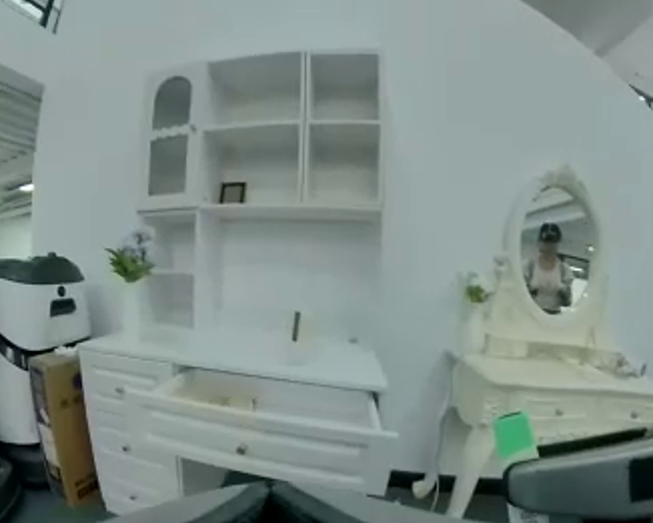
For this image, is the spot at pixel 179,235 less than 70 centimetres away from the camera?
no
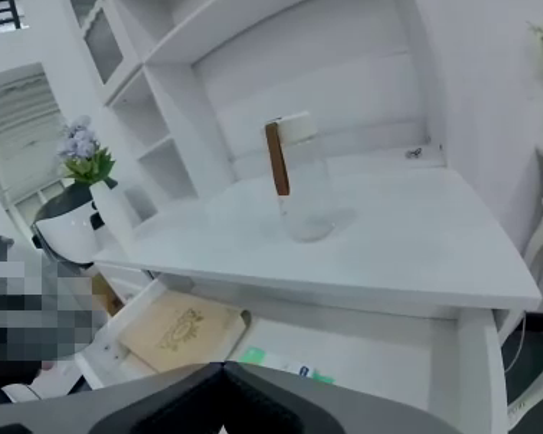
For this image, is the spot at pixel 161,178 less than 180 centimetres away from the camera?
yes
